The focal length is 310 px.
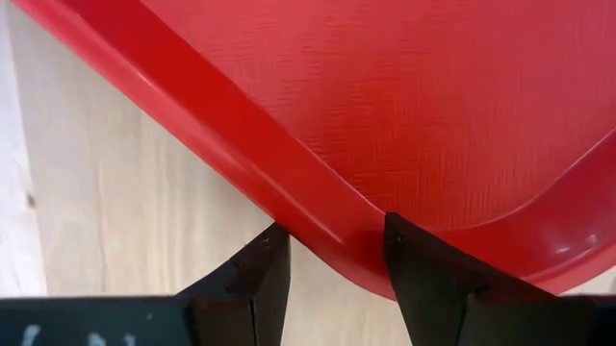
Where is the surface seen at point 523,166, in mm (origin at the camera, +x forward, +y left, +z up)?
(110, -76, 3)

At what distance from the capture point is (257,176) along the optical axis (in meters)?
0.093

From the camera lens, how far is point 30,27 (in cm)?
9.9

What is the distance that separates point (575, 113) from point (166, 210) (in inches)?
5.77

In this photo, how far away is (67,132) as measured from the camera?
107 mm

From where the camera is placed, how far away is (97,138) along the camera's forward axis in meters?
0.107

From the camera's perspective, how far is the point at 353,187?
0.110 metres

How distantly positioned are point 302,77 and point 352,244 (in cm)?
5.6

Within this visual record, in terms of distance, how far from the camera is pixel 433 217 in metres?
0.113

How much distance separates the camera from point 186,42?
100 mm

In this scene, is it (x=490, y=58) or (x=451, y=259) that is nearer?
(x=451, y=259)

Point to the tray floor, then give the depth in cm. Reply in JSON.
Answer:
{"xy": [438, 178], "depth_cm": 11.0}

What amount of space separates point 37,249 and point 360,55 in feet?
0.463

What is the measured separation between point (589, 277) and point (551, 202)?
28 millimetres

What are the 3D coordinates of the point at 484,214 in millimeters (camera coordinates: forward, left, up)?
(114, -64, -14)

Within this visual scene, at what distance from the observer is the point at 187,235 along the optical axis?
0.115 metres

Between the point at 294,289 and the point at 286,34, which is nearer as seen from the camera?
the point at 286,34
